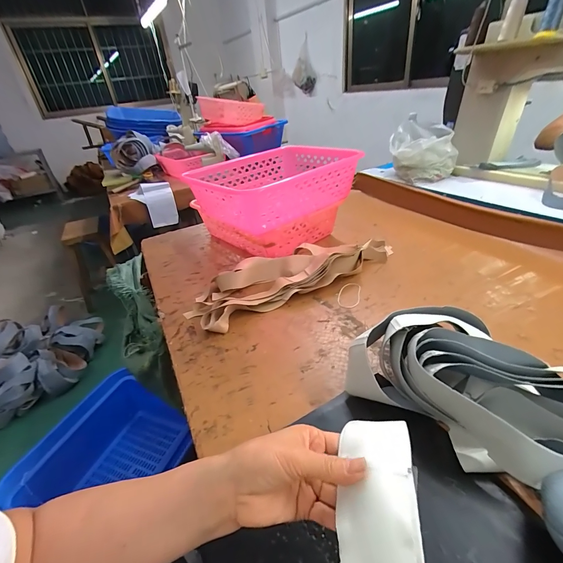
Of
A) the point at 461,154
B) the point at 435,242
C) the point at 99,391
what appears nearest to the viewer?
the point at 435,242

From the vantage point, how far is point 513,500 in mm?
326

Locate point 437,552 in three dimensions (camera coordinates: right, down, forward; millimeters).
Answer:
(149, 259, 291)

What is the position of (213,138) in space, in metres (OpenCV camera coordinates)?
(-0.332, -0.695, 1.478)

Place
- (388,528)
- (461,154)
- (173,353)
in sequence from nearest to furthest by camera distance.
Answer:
1. (388,528)
2. (173,353)
3. (461,154)

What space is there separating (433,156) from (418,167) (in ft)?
0.185

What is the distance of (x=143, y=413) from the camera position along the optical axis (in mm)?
1249

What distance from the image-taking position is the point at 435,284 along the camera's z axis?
67.5cm

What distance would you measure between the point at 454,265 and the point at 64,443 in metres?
1.431

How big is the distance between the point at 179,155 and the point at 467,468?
181.4 centimetres

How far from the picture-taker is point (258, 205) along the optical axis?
25.96 inches

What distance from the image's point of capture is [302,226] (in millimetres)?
806

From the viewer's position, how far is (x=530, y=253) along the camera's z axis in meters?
0.764

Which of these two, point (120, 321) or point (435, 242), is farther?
point (120, 321)

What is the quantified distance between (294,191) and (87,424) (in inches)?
47.07

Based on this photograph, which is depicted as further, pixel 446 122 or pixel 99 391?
pixel 99 391

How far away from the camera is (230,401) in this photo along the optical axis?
483 millimetres

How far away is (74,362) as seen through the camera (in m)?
1.455

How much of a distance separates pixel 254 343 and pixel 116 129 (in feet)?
7.709

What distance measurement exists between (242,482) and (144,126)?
2.399 m

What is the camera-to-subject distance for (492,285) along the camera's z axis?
663mm

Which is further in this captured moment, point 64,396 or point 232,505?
point 64,396

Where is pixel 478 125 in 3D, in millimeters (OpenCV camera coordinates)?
(656, -519, 1011)
